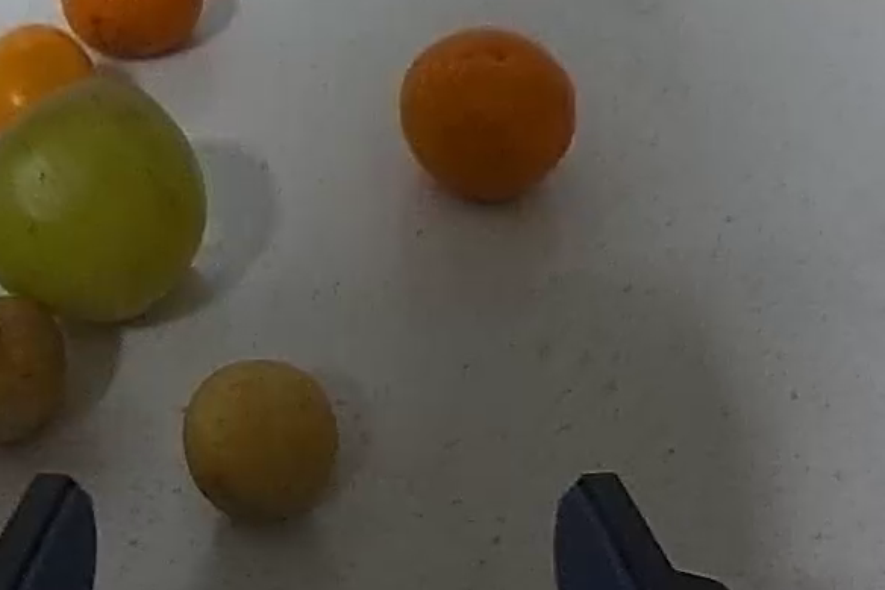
Q: Say the green apple is blown leftward. Does it drift toward the edge or the middle of the image?
A: the edge
Q: To drag a selection box from the center of the green apple to the center of the brownish-yellow round fruit at (3, 355) in top-origin pixel coordinates, would the y displacement be negative or positive?
A: positive
Q: Were the photo printed and hung upside down on a wall, which of the brownish-yellow round fruit at (3, 355) or the green apple would be seen nearer the ceiling?
A: the brownish-yellow round fruit
